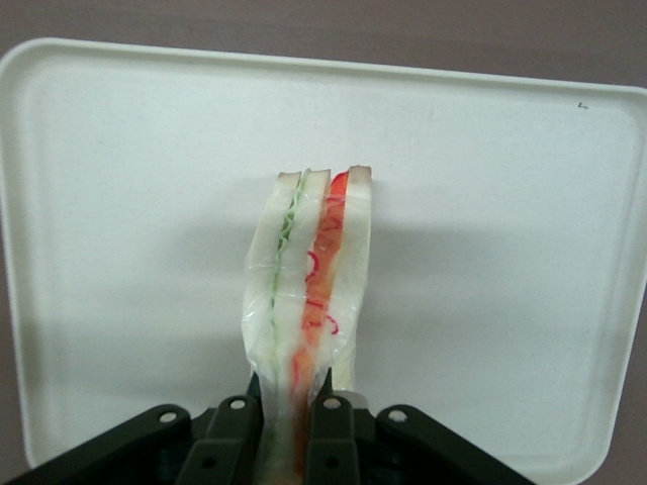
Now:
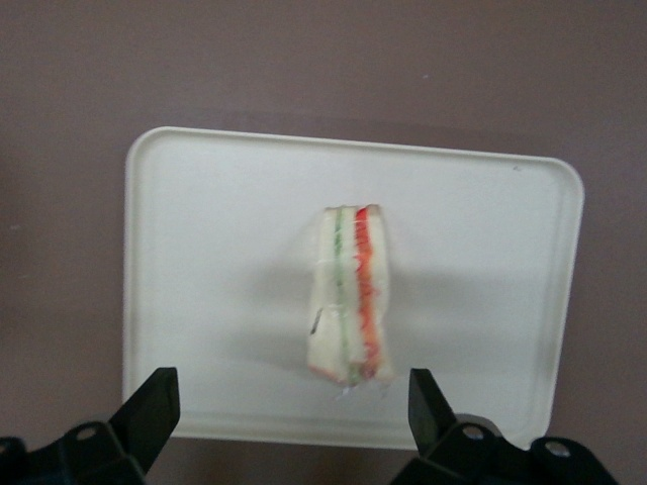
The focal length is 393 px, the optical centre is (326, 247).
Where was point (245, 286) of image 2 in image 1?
[194, 281]
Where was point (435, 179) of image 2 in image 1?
[466, 120]
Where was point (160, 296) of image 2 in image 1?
[70, 299]
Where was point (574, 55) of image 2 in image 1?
out of view
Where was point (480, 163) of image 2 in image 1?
[532, 96]
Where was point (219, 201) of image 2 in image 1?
[149, 158]
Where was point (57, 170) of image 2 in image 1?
out of view
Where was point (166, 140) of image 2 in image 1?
[56, 62]
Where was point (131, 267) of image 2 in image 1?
[23, 258]
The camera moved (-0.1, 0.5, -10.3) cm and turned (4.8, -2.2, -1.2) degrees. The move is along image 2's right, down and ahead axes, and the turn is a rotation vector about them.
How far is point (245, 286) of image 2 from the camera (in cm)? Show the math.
Same point in image 1: (194, 281)
Lens distortion: small
Without the rotation = (194, 281) rotated by (-4.8, 2.2, 1.2) degrees = (208, 311)
Shift in x = 208 − 245 = -37 px
Pixels from centre = 208 − 326 = -118 px
Depth = (focal length × move right − pixels from centre × move ahead) ÷ shift = (393 × (-0.1) − (-118) × (-10.3)) ÷ (-37) = (-39.3 − 1215.4) ÷ (-37) = -1254.7 ÷ (-37) = 33.9 cm
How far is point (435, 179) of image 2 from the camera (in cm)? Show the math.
Same point in image 1: (466, 120)
Lens distortion: small
Without the rotation = (466, 120) rotated by (-4.8, 2.2, 1.2) degrees = (482, 157)
Shift in x = 482 − 435 = 47 px
Pixels from centre = 482 − 326 = 156 px
Depth = (focal length × move right − pixels from centre × move ahead) ÷ shift = (393 × (-0.1) − 156 × (-10.3)) ÷ 47 = (-39.3 − (-1606.8)) ÷ 47 = 1567.5 ÷ 47 = 33.4 cm
